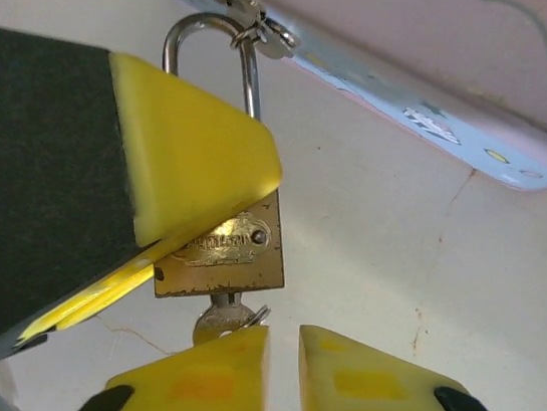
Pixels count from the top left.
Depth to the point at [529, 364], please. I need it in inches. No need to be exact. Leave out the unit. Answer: 4
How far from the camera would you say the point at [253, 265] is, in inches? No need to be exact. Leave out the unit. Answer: 4
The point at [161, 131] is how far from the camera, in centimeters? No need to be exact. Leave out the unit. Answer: 7
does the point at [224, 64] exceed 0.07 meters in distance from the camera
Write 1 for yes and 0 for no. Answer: 1
